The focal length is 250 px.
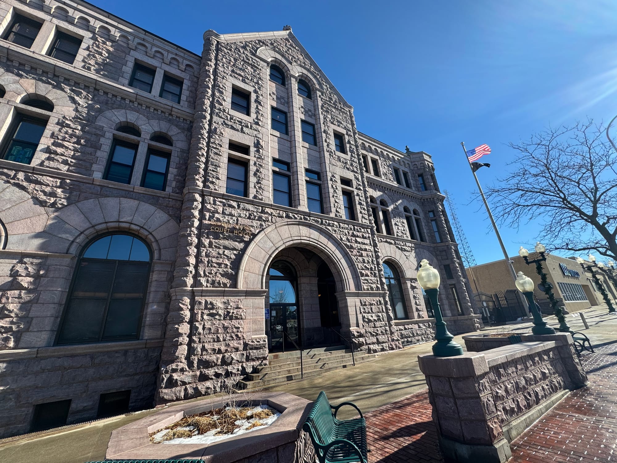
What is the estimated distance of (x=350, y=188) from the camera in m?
15.4

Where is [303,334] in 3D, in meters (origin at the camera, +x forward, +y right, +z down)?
(12.26, -0.27, 5.13)

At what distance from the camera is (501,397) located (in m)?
4.27

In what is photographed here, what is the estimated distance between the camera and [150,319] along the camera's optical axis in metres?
8.10

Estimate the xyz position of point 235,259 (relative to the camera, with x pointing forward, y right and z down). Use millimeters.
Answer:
(9555, -2838, 1070)

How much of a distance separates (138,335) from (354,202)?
12091 mm

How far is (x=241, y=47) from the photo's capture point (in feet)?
45.9

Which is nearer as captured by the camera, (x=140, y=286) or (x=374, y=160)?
(x=140, y=286)

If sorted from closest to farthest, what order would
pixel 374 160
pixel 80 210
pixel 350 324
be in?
pixel 80 210
pixel 350 324
pixel 374 160

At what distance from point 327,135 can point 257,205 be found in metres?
7.73

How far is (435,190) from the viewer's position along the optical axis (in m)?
21.6

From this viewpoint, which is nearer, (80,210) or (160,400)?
(160,400)

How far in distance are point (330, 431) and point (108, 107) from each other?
12.9 meters

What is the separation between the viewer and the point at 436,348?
14.5 ft

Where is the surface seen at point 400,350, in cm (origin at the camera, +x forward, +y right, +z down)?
(1250, 468, 604)

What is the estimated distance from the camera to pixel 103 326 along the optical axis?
7625 millimetres

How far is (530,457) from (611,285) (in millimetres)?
79638

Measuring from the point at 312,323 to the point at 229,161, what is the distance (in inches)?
351

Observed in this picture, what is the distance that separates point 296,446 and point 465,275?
20142mm

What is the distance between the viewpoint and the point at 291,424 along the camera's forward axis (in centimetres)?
296

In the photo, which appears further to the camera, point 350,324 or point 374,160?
point 374,160

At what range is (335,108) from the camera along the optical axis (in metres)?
17.4

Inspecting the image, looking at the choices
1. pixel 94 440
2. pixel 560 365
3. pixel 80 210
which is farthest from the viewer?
pixel 80 210
